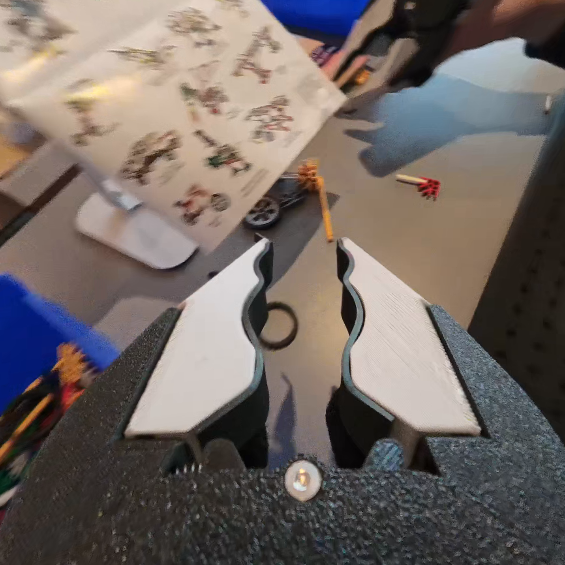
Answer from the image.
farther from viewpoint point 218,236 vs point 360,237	point 360,237
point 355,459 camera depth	253 millimeters
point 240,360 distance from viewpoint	79 millimeters
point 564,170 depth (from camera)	298 millimeters
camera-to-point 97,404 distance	72 millimeters
